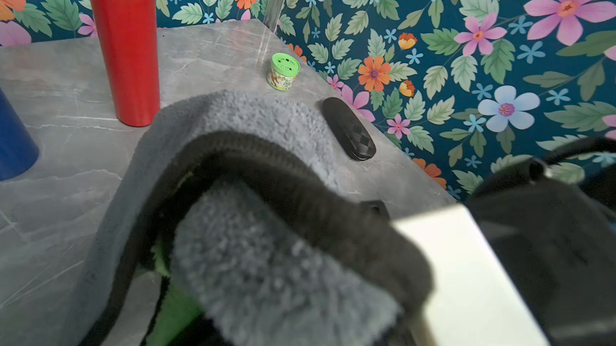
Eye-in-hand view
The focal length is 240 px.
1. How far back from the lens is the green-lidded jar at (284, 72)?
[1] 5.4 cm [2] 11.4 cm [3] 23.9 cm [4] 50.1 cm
4
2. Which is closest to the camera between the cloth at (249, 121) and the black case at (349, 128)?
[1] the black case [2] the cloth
2
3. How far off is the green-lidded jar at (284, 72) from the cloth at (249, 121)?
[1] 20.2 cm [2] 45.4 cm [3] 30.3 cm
2
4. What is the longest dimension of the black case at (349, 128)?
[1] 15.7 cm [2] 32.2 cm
1
